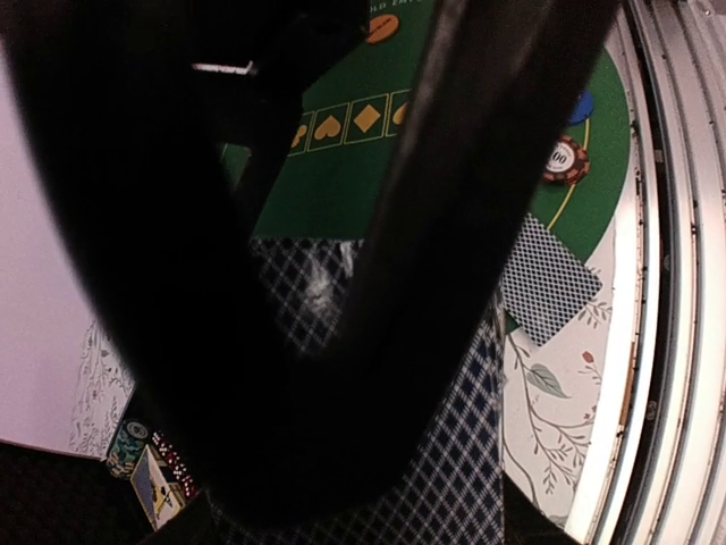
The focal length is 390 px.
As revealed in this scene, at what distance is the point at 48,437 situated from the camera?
467mm

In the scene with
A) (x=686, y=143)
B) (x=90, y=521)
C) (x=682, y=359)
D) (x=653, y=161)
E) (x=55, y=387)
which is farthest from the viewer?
(x=55, y=387)

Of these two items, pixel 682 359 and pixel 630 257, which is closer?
pixel 682 359

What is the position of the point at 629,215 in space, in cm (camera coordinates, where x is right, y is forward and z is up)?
(19.5, 23.2, 3.8)

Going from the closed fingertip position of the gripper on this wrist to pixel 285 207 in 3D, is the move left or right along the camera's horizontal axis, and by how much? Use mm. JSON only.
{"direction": "left", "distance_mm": 75}

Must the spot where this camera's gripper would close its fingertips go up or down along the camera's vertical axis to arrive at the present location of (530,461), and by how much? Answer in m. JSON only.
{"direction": "down", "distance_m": 0.074}

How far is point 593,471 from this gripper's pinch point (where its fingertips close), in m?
0.198

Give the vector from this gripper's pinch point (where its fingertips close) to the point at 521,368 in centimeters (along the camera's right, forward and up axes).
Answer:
(10.6, 14.1, -1.5)

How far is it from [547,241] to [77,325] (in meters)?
0.681

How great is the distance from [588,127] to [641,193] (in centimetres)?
6.7

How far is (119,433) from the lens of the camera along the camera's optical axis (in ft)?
1.166

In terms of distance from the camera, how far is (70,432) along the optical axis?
501 mm

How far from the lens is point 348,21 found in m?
0.083

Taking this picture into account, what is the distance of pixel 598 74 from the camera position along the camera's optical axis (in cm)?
25.7

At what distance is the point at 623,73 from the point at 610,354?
0.250m

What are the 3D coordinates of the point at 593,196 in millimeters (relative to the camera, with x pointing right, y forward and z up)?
(166, 238, 50)

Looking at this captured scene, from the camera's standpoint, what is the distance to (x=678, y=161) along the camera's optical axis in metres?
0.211

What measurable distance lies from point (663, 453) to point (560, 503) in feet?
0.241

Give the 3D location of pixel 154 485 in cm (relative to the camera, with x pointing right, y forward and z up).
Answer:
(-21.7, 32.6, -23.0)

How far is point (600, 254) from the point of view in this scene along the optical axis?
8.96 inches

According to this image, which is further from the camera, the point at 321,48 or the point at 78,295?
the point at 78,295

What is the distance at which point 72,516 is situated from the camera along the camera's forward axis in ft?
0.878

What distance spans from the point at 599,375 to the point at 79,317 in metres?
0.707

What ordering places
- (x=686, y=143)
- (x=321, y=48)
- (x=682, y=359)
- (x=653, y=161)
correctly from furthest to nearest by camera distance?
1. (x=653, y=161)
2. (x=686, y=143)
3. (x=682, y=359)
4. (x=321, y=48)

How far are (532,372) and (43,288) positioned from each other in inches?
26.16

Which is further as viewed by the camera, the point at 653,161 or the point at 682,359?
the point at 653,161

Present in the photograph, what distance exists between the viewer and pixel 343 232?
33.3 cm
